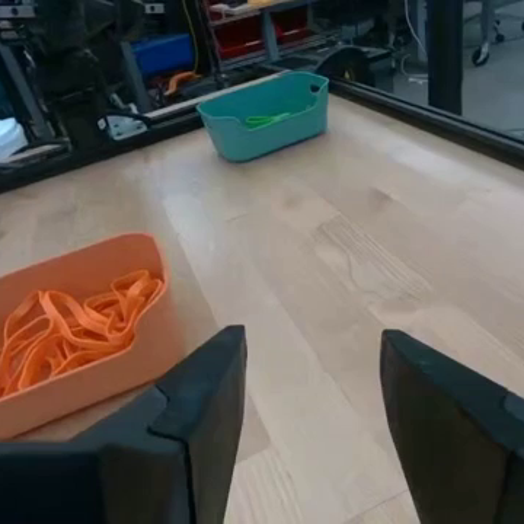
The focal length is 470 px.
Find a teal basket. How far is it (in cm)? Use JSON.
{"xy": [286, 102], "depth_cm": 63.9}
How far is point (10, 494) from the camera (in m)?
0.035
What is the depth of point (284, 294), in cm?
34.1
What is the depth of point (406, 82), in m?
3.337
